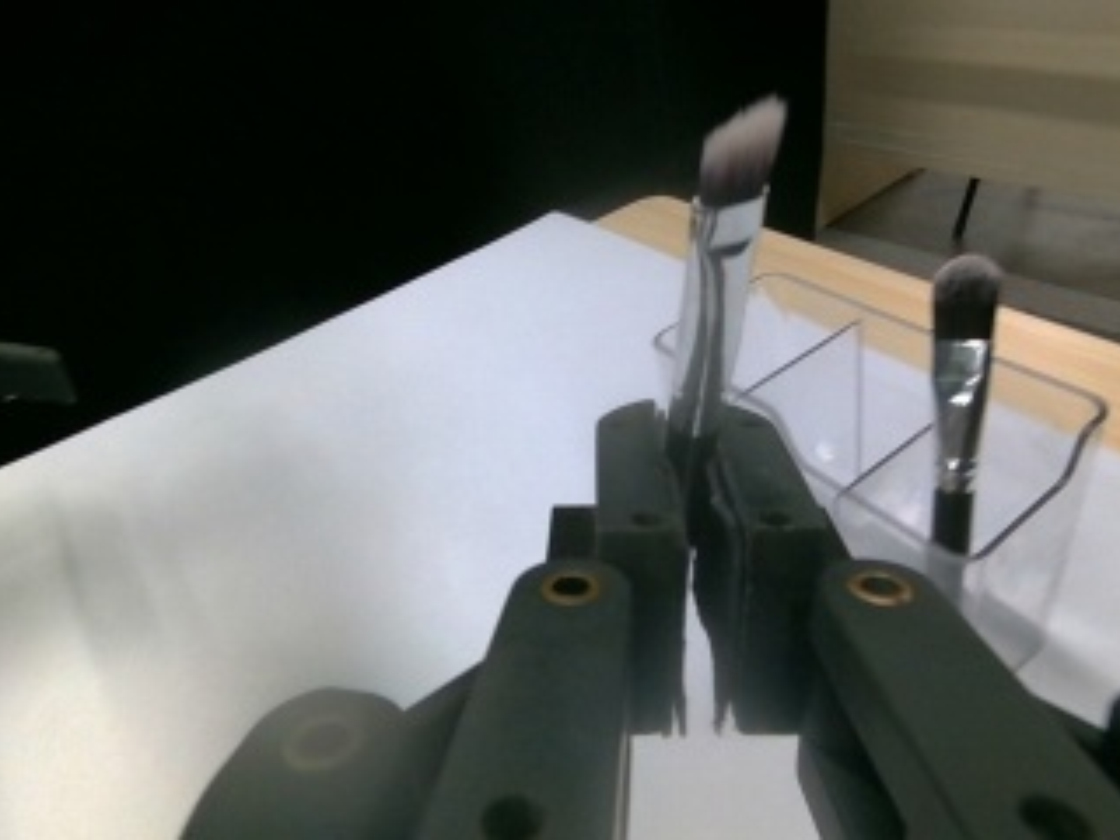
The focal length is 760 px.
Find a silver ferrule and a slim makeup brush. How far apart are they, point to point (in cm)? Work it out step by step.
Silver ferrule: pixel (960, 358), depth ≈ 22.3 cm
Slim makeup brush: pixel (964, 285), depth ≈ 21.9 cm
Difference across the image ≈ 2.1 cm
Depth difference = 22.3 - 21.9 = 0.4 cm
Distance = sqrt(difference across the image^2 + depth difference^2) = sqrt(2.1^2 + 0.4^2) = 2.1 cm
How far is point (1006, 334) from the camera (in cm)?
42.7
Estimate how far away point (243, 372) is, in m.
0.52
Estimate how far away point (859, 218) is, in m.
1.93
